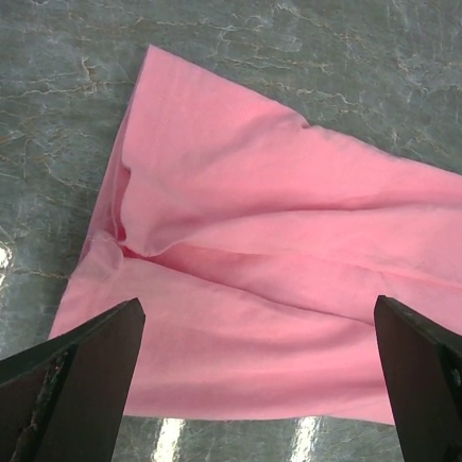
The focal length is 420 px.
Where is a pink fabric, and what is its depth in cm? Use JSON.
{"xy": [257, 227], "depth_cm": 27.7}
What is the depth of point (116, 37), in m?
0.261
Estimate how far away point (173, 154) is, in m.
0.267
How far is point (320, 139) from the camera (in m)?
0.303
